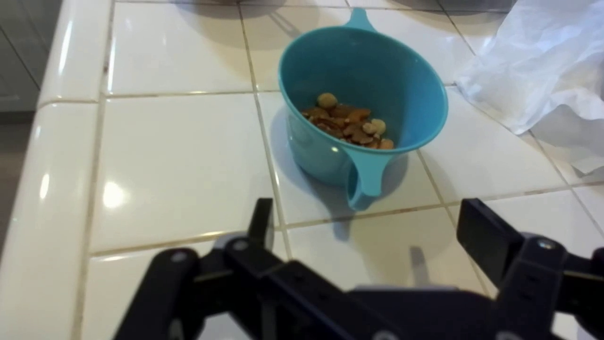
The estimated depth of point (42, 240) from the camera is 175 millimetres.
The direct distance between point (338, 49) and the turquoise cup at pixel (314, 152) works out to 75 millimetres.
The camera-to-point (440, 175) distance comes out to 244 millimetres.
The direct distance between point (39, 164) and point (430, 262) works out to 233 millimetres.
